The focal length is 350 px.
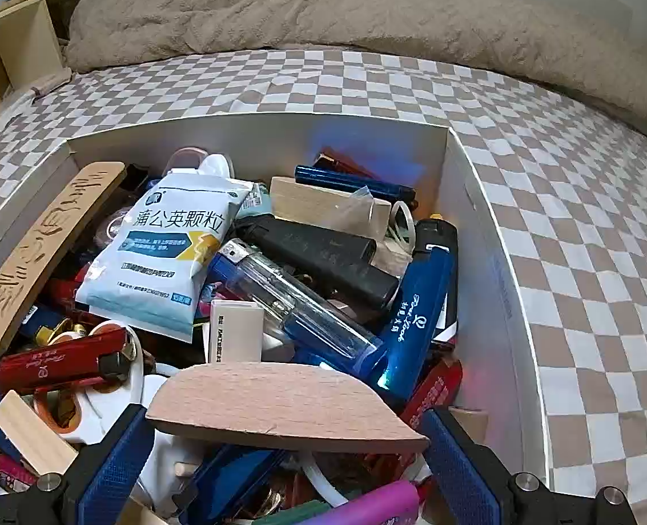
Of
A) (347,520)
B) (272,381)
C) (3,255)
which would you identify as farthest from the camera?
(3,255)

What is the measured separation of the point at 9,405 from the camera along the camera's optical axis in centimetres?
9.4

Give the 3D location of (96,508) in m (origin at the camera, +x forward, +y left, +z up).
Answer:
(0.054, 0.052, -0.056)

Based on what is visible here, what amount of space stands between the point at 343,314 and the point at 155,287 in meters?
0.084

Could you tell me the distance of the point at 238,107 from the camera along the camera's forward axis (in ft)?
1.529

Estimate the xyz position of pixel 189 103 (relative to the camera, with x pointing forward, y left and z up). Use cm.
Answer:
(49.6, 20.5, 26.3)

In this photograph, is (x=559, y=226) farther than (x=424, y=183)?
Yes

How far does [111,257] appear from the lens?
0.516 ft

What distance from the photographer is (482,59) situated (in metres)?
0.632

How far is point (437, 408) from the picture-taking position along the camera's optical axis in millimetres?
101

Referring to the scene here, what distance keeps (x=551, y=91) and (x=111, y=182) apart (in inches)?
34.85

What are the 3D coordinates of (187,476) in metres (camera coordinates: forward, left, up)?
(0.102, 0.048, -0.075)

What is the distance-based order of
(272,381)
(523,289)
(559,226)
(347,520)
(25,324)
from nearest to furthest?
(347,520), (272,381), (25,324), (523,289), (559,226)

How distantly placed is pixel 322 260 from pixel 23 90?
1.056 meters

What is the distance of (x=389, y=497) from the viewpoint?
0.297 ft

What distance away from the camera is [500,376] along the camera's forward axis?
0.388ft

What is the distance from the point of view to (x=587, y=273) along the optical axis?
28.2cm

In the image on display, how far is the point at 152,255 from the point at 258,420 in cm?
10.6

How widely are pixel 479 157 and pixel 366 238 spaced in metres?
0.310

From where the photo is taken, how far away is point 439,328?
0.505 feet

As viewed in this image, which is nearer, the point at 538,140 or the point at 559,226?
the point at 559,226

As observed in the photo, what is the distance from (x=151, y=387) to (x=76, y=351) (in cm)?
3.6

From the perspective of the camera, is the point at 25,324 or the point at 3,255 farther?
the point at 3,255
